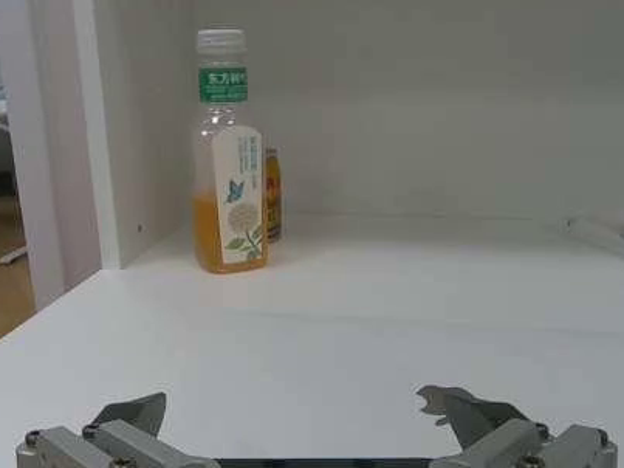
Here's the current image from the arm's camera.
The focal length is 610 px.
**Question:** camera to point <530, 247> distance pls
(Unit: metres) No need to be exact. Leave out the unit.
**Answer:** 0.62

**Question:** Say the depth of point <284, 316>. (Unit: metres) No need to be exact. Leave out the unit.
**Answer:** 0.43

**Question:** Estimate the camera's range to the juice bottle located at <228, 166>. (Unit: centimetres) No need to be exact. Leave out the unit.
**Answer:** 51

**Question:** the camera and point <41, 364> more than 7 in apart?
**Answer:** yes

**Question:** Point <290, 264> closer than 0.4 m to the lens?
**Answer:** no

